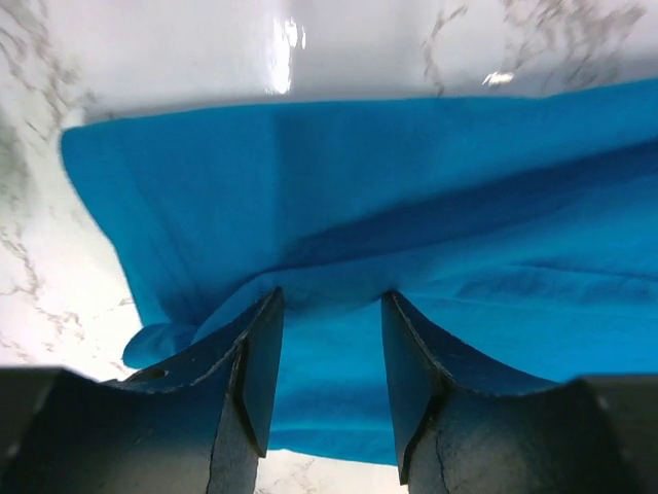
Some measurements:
For this image, determine the depth of pixel (129, 174). Answer in centimeters. Return JSON.
=> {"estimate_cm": 13.5}
what depth is the blue cloth located at (411, 185) at
Answer in centimeters. Return JSON.
=> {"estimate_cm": 13.3}
Between the blue cloth located at (411, 185) and pixel (400, 449), what's the distance (centimeters)? Return JSON.
=> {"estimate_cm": 7.9}
Please tell me whether pixel (641, 172) or pixel (245, 287) is farther from the camera. Return JSON.
=> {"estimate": "pixel (245, 287)"}
Of pixel (53, 255) and pixel (400, 449), which lies nearer to the camera? Return JSON.
=> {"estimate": "pixel (400, 449)"}
Distance from camera to pixel (63, 47): does it exceed 7 cm? Return JSON.
=> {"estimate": true}
How much distance separates the camera from pixel (82, 127) (centimeters)? Return JSON.
=> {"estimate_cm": 13.1}
